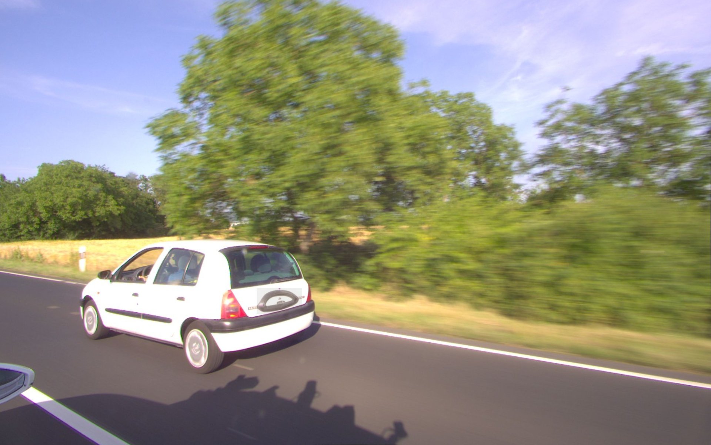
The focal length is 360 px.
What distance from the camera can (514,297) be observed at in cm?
745

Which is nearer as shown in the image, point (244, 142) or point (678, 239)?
point (678, 239)

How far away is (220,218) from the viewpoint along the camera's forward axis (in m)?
13.8

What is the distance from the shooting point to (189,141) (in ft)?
31.4

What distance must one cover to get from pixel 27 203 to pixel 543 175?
58113 mm

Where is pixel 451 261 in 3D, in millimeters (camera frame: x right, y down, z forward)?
(2364, 770, 8997)

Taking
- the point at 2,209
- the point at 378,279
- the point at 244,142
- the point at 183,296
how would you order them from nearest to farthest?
1. the point at 183,296
2. the point at 244,142
3. the point at 378,279
4. the point at 2,209

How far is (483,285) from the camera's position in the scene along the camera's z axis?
8.04 meters

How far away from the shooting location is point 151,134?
981 cm

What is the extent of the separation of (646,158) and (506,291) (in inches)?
439

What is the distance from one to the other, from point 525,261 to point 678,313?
2582mm

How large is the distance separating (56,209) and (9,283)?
54.3 metres

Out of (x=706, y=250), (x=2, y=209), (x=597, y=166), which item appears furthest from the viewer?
(x=2, y=209)

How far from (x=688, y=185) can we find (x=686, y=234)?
40.8 ft

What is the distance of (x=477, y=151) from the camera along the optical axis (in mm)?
28017

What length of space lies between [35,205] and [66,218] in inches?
152

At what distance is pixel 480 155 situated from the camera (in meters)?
23.7

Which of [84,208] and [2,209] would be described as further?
[2,209]

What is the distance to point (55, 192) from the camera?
154ft

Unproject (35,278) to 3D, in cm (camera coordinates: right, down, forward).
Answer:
(-1052, 155, 1194)

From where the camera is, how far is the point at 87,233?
5272 centimetres

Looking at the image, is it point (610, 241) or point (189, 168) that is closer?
point (610, 241)

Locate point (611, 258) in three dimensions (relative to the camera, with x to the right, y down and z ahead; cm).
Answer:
(468, 51, 667)
